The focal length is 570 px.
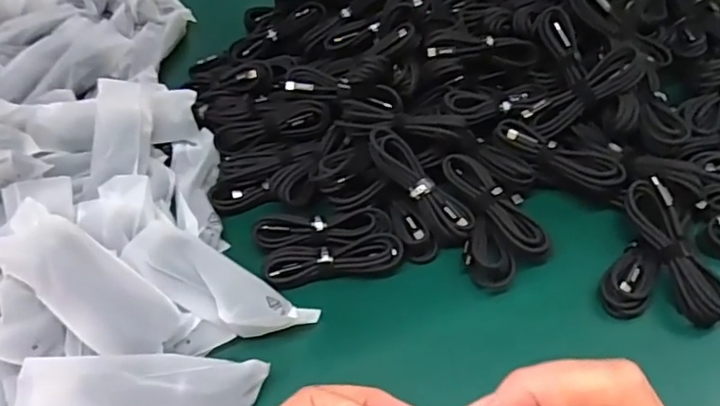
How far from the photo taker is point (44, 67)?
598 mm

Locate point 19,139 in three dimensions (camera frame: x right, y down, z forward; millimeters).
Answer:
(-274, -51, 463)

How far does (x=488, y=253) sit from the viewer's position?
0.453 m

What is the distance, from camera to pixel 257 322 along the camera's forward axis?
42.2cm

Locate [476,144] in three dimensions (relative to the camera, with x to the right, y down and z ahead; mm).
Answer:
(102, -51, 504)

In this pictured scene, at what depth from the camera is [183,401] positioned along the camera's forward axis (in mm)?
386

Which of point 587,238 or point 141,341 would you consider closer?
point 141,341

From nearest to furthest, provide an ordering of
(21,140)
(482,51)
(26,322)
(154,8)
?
1. (26,322)
2. (21,140)
3. (482,51)
4. (154,8)

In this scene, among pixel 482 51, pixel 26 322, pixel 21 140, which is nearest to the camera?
pixel 26 322

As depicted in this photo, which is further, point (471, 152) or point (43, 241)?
point (471, 152)

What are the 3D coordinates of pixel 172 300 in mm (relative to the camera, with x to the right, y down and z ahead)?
(-141, 73, 432)

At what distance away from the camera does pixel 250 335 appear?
425 millimetres

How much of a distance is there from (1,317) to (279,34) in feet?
1.239

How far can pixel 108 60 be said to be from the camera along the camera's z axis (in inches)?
24.55

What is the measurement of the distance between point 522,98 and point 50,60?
483 mm

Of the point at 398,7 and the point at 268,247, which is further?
the point at 398,7

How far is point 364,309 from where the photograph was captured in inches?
18.62

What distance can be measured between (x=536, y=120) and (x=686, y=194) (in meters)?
0.135

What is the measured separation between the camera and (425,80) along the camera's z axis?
21.13 inches

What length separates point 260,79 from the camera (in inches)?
22.91

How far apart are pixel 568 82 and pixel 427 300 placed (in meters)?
0.243

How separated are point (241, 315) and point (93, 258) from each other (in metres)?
0.112

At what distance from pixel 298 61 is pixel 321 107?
9.7 centimetres
